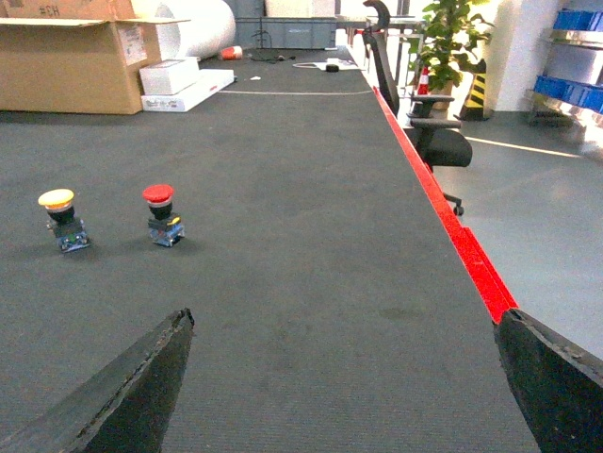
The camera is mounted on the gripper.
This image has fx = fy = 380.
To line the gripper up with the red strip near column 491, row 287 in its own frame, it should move 210 millimeters to the right and 216 millimeters down.
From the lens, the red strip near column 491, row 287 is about 460 millimeters away.
